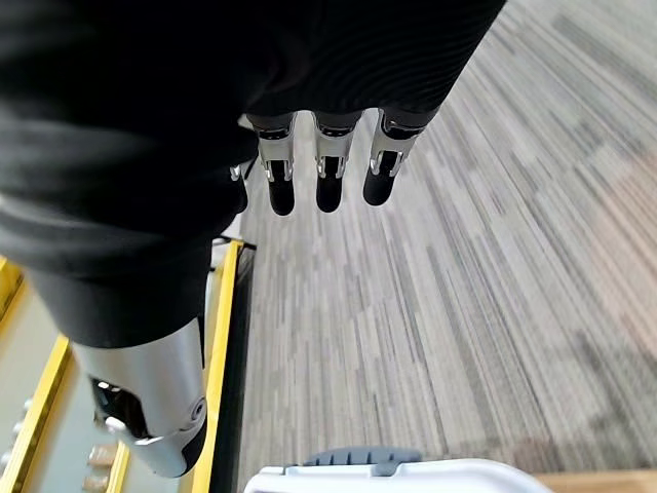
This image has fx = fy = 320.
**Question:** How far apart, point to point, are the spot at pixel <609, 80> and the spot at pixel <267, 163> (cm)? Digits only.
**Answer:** 72.9

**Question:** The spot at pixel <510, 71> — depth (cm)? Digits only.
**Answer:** 76.2

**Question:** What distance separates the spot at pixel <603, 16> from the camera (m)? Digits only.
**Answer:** 0.611

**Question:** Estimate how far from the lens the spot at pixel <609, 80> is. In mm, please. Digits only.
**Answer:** 563

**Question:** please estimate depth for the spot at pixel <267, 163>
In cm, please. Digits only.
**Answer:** 16.2

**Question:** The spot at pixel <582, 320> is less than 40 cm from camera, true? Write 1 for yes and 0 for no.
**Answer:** 0

